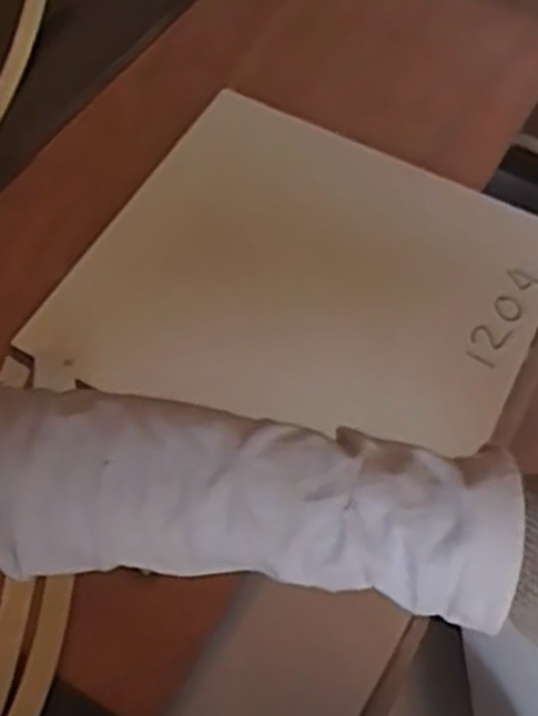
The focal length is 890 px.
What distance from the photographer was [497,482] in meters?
0.359

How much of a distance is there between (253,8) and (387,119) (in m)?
0.221

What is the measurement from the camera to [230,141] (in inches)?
35.83

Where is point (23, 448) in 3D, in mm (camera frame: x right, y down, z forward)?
(-101, 37, 354)

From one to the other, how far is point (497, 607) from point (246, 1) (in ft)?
2.921

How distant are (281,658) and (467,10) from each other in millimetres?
854

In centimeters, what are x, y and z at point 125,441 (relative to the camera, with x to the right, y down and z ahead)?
(-5.9, 3.4, 35.9)

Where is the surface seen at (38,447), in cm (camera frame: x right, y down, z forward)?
(-9.5, 3.7, 35.5)

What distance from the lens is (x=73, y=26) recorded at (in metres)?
0.988

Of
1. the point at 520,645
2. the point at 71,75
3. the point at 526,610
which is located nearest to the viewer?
the point at 526,610

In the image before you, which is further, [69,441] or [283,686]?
[283,686]

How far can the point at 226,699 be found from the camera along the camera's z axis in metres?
0.622

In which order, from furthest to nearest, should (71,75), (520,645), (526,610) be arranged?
1. (71,75)
2. (520,645)
3. (526,610)

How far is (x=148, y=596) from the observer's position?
2.169ft

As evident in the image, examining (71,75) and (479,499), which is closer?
(479,499)

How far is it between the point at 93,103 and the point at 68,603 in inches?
21.66

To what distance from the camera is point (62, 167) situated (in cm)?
90.7

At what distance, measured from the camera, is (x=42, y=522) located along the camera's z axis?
14.18 inches

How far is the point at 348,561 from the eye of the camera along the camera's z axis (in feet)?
1.201

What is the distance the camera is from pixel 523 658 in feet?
1.876

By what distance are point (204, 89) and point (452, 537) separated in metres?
0.744

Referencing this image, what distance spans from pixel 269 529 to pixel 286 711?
31.7 cm

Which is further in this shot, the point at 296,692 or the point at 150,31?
the point at 150,31
